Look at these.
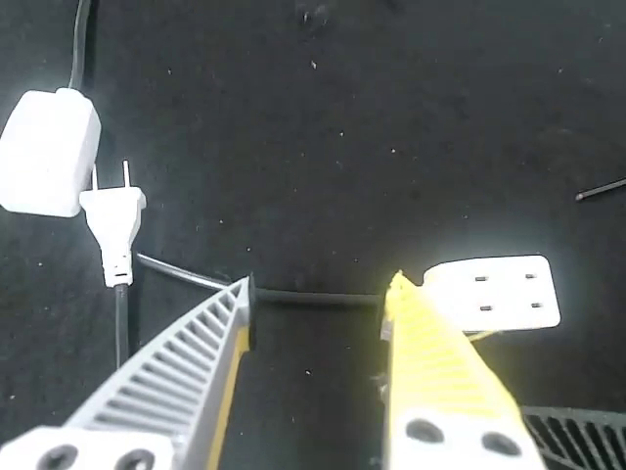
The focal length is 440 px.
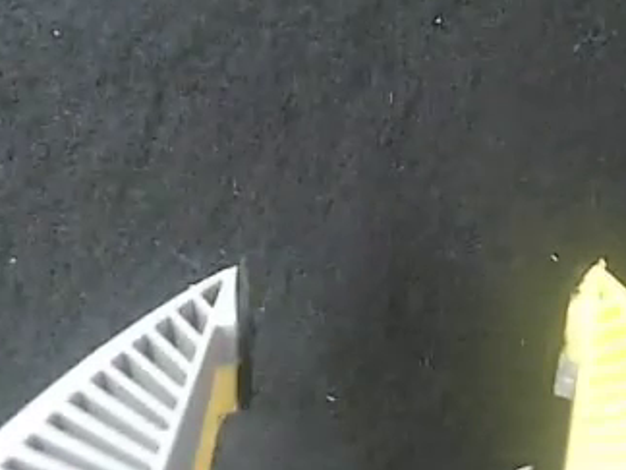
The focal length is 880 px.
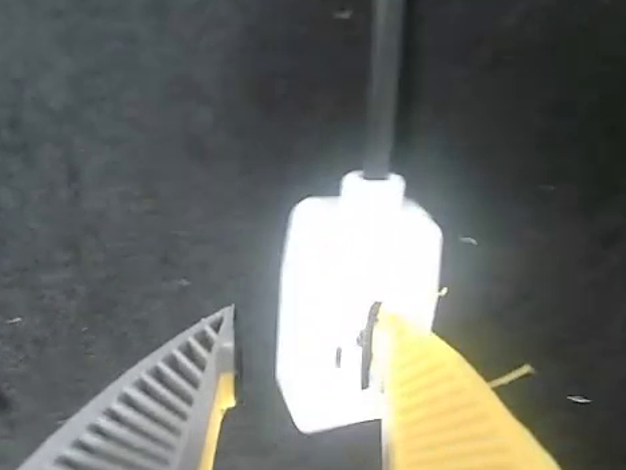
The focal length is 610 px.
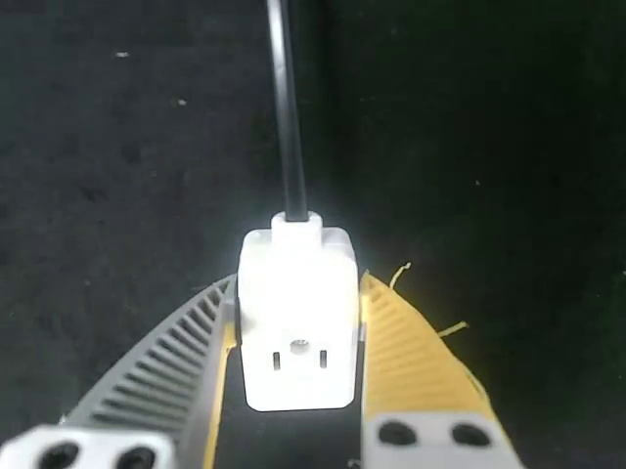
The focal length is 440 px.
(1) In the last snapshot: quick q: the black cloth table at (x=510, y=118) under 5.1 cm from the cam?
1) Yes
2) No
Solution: 2) No
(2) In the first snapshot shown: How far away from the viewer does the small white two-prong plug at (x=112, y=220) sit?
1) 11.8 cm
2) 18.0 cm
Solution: 2) 18.0 cm
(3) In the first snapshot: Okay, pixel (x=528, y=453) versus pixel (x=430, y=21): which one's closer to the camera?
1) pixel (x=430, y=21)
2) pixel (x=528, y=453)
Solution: 2) pixel (x=528, y=453)
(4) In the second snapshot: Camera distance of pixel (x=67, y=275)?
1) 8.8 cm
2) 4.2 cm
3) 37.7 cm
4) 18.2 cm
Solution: 4) 18.2 cm
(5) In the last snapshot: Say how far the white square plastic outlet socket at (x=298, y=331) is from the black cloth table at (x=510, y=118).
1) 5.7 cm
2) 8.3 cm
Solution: 2) 8.3 cm
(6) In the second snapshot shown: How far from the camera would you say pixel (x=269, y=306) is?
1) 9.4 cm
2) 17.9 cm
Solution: 2) 17.9 cm
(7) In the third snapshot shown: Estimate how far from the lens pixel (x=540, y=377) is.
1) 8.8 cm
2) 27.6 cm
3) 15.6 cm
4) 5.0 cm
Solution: 3) 15.6 cm
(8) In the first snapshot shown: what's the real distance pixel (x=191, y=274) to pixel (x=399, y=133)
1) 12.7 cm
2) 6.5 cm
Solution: 1) 12.7 cm
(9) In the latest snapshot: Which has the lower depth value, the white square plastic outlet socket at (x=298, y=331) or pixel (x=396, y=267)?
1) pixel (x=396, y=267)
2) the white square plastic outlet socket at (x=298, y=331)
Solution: 2) the white square plastic outlet socket at (x=298, y=331)
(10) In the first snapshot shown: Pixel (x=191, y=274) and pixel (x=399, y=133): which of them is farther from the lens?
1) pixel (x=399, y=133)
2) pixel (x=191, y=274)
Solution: 1) pixel (x=399, y=133)
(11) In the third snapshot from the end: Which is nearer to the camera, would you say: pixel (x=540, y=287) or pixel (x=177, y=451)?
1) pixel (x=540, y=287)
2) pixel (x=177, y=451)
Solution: 2) pixel (x=177, y=451)
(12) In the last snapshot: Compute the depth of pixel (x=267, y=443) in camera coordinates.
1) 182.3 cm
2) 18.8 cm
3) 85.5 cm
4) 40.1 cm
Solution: 2) 18.8 cm
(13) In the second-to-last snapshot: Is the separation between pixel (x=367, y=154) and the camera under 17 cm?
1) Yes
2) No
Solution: 1) Yes
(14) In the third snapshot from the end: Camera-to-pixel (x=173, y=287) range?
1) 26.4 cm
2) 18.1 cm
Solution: 2) 18.1 cm
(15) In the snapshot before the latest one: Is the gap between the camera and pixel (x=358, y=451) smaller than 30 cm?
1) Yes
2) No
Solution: 1) Yes
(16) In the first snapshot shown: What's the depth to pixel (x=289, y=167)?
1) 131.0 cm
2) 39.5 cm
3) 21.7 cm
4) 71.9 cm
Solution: 3) 21.7 cm
